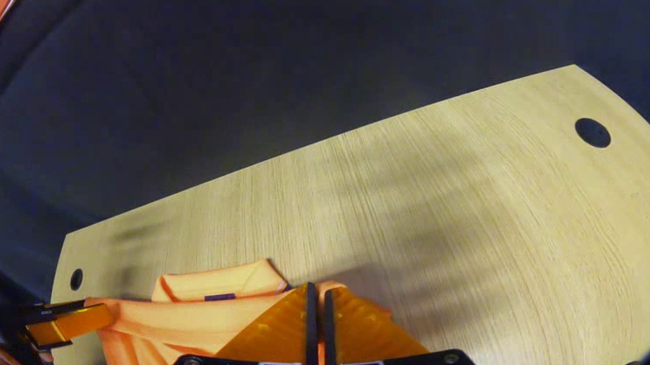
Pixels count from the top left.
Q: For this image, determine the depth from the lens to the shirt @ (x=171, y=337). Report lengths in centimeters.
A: Close to 19.4 centimeters.
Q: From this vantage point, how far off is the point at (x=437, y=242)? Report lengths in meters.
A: About 0.212 meters from the camera.
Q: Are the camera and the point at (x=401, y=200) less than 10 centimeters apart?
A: No.
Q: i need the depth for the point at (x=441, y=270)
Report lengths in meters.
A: Somewhere near 0.195 meters.
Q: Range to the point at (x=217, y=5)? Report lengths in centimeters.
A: I'd estimate 16.3 centimeters.
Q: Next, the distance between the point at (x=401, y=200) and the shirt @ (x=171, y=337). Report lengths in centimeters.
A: Somewhere around 26.7 centimeters.
